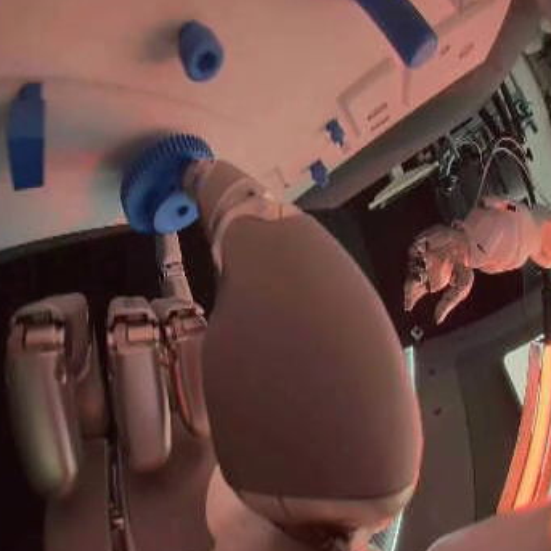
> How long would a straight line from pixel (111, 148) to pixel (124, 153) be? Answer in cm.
0.9 centimeters.
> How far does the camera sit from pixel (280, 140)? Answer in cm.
17.0 centimeters.
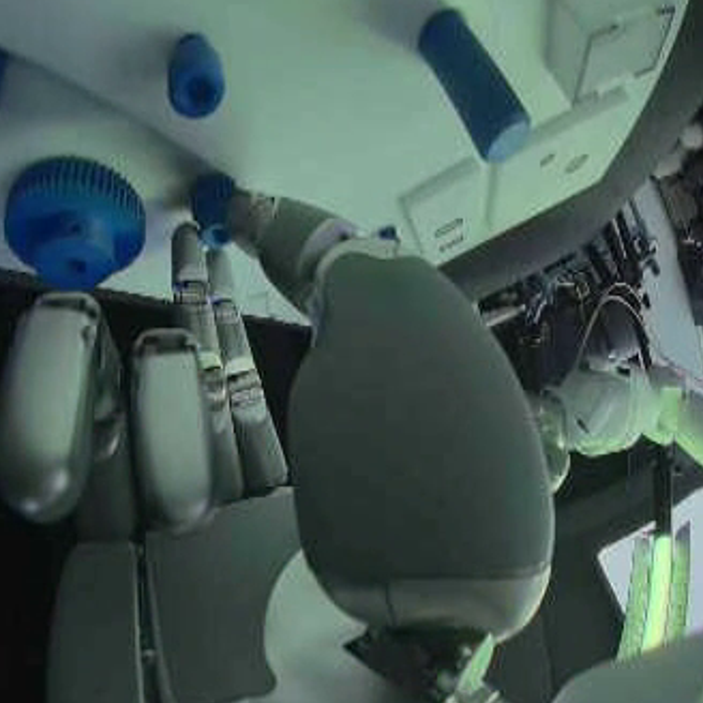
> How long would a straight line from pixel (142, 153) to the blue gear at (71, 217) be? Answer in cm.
3.4 centimeters.
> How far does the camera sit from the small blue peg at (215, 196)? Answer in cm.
9.7 centimeters.
